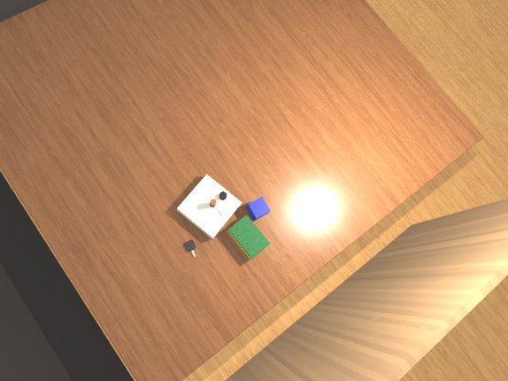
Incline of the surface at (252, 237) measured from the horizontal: 0 degrees
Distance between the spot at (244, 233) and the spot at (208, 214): 103 mm
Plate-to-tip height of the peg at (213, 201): 30 mm
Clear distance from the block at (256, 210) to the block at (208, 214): 15 mm
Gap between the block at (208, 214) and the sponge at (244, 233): 16 mm
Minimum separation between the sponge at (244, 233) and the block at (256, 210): 10 mm
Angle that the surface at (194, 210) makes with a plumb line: 90 degrees
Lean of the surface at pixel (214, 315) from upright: 90 degrees
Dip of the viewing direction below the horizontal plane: 72 degrees
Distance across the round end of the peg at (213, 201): 16 mm
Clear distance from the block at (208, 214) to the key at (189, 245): 34 mm
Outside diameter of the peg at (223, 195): 20 mm
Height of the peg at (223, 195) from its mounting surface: 11 mm
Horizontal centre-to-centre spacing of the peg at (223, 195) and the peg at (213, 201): 34 mm
